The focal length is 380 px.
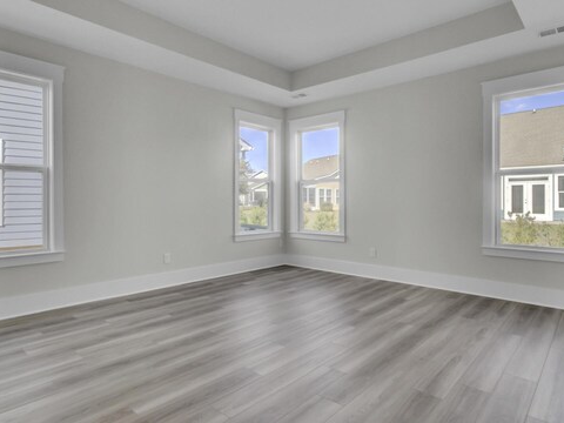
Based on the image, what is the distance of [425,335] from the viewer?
3058mm

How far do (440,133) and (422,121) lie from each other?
27cm

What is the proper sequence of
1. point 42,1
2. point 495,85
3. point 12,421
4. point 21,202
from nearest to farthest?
point 12,421, point 42,1, point 21,202, point 495,85

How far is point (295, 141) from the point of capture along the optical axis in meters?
6.12

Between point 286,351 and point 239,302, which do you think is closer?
point 286,351

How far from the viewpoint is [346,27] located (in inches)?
159

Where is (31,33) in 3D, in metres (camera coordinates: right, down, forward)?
(-2.29, -1.62, 3.36)

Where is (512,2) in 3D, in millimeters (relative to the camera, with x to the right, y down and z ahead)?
(1900, -1723, 3279)

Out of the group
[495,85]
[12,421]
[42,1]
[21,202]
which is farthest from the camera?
[495,85]

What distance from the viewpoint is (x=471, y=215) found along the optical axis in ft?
14.7

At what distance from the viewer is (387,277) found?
5134 mm

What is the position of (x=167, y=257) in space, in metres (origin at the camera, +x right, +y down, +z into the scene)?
(-1.40, 0.57, 4.59)

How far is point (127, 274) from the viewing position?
13.7ft

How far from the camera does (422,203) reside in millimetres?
4858

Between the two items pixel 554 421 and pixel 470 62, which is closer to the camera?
pixel 554 421

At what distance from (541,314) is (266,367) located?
280 cm

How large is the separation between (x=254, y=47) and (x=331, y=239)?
2835 mm

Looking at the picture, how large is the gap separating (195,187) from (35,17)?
2.45 metres

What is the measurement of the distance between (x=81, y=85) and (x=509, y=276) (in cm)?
488

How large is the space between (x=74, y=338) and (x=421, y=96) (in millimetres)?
4533

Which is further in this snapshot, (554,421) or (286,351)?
(286,351)

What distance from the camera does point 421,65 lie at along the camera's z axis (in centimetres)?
437

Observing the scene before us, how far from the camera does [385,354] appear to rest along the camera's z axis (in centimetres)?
266
